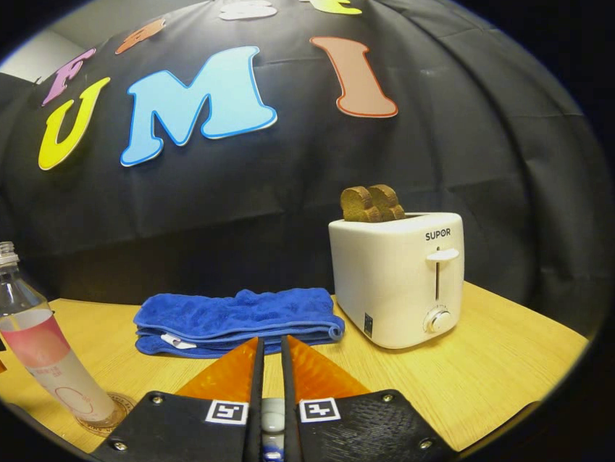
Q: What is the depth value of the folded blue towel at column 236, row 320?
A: 0.290 m.
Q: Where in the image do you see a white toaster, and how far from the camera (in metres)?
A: column 395, row 283, 0.216 m
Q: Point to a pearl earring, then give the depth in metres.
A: I can't tell, because I don't see any pearl earring.
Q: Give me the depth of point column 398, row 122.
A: 0.451 m.
